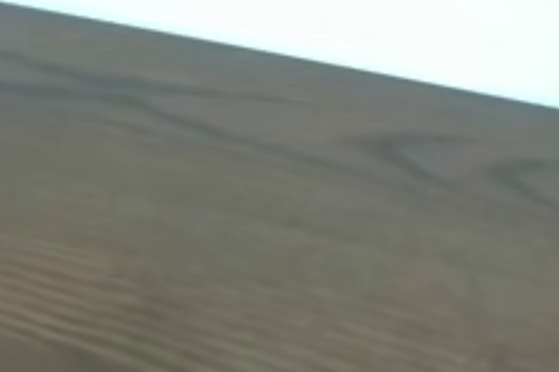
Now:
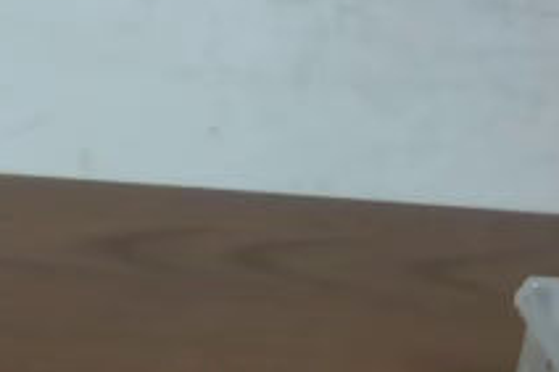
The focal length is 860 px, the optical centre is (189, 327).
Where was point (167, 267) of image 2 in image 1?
[428, 175]
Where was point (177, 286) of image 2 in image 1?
[435, 196]
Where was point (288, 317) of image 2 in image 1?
[529, 242]
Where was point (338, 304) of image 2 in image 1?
out of view
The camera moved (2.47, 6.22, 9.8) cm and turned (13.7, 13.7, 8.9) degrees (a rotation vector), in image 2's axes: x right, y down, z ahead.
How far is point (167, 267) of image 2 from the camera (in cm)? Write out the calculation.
In image 1: (428, 175)
Lens distortion: small
With the camera's turn undone = (428, 175) rotated by (-13.7, -13.7, -8.9) degrees = (205, 366)
Disparity in y = 366 - 267 = 99 px
Pixels from centre = 366 - 327 = 39 px
Depth = (focal length × move down - pixels from centre × move ahead) / disparity = (860 × 6.22 - 39 × 9.8) / 99 = (5349.2 - 382.2) / 99 = 4967 / 99 = 50.2 cm
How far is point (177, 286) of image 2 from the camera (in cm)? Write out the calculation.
In image 1: (435, 196)
Lens distortion: small
With the camera's turn undone = (435, 196) rotated by (-13.7, -13.7, -8.9) degrees = (215, 385)
Disparity in y = 385 - 286 = 99 px
Pixels from centre = 385 - 327 = 58 px
Depth = (focal length × move down - pixels from centre × move ahead) / disparity = (860 × 6.22 - 58 × 9.8) / 99 = (5349.2 - 568.4) / 99 = 4780.8 / 99 = 48.3 cm
